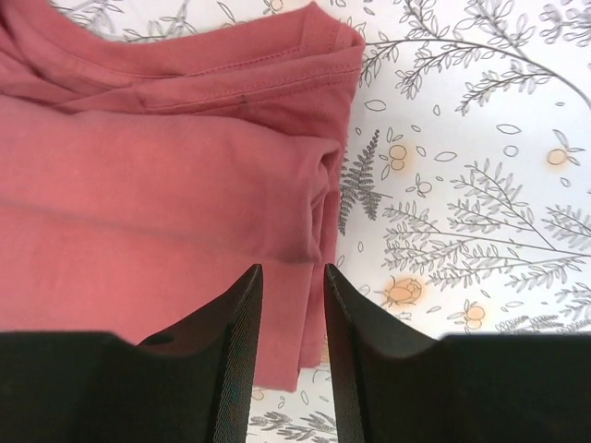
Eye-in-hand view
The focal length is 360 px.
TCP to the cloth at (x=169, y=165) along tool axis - 0.05 meters
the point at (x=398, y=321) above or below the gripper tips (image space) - below
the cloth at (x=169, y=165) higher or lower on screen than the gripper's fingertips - higher
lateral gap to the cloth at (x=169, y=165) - 0.06 meters left
